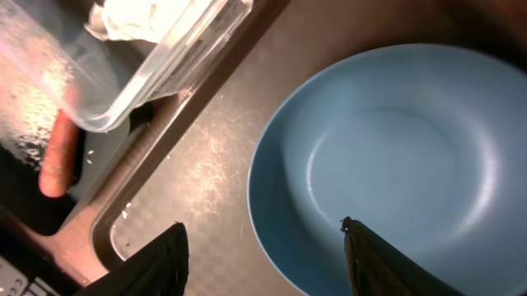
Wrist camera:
[request] Align with the blue plate near (392, 147): left or right?
[reply] right
[request] Could you estimate how far the blue plate near (392, 147) is from the camera?
[reply] 0.214 m
